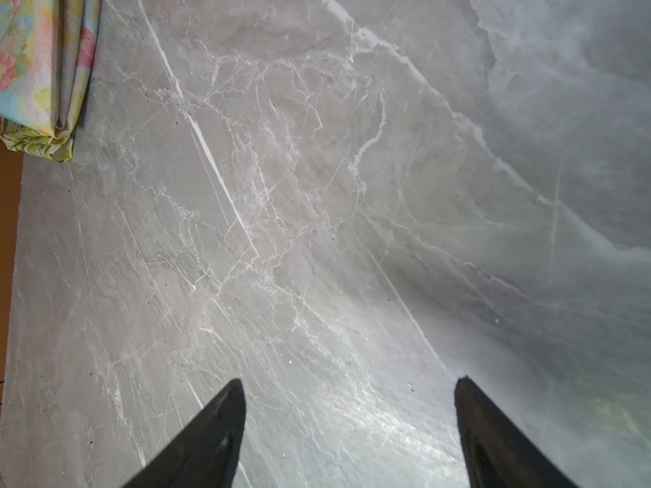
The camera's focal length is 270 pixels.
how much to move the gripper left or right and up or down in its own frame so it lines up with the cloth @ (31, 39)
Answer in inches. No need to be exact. left by 13 inches, then up by 5 inches
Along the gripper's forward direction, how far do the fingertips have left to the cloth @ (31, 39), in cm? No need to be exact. about 27 centimetres
